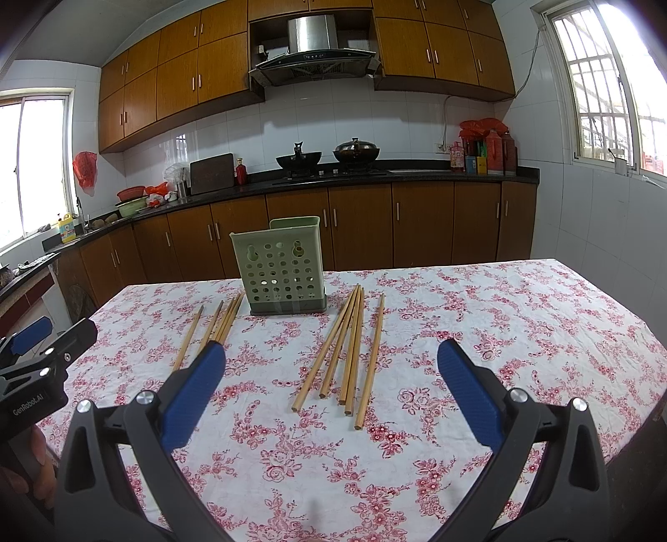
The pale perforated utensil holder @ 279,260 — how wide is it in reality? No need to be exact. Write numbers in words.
thirteen centimetres
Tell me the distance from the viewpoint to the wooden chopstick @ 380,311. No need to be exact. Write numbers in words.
thirty-nine centimetres
